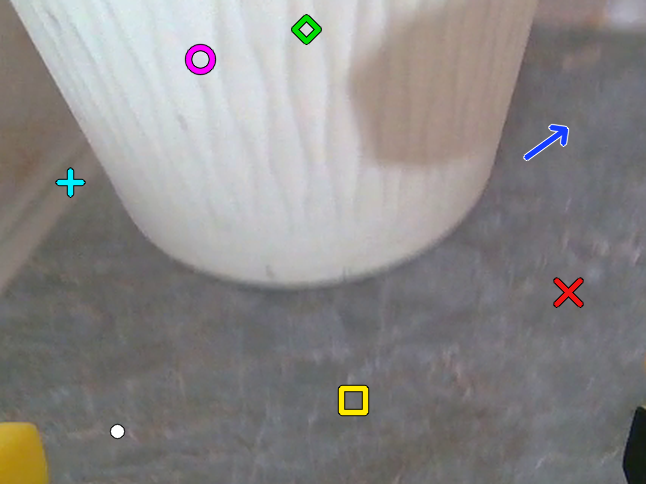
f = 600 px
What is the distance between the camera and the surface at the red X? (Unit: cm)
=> 27.2
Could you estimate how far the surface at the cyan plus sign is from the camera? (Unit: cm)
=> 35.3
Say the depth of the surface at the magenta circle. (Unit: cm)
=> 18.1
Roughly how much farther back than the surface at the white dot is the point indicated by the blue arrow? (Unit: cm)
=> 10.3
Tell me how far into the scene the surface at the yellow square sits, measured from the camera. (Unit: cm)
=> 24.5
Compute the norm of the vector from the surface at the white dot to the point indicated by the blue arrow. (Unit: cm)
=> 28.8
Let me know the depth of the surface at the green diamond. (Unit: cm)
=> 17.4
